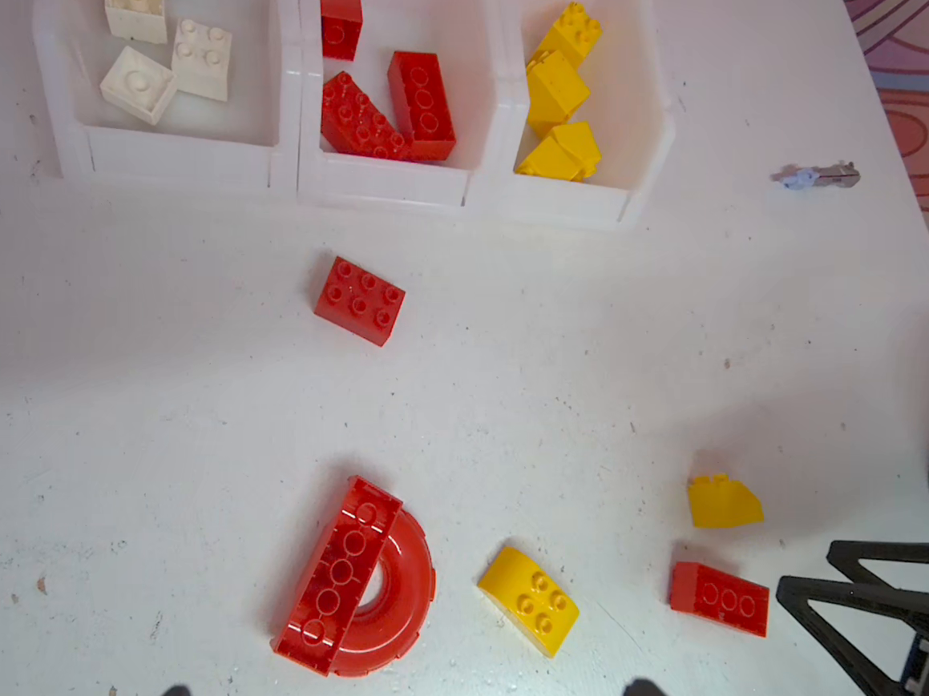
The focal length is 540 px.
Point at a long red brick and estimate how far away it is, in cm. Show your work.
Position in the image: (718, 601)
Endpoints: (671, 581), (768, 612)
Size in pixels = √((768 − 671)² + (612 − 581)²) = 102 px
Actual size ≈ 7.2 cm
Depth = focal length × actual size / size in pixels = 540 × 7.2 / 102 = 38.1 cm
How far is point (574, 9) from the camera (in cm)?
39.1
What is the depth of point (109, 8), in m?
0.311
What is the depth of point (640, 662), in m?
0.359
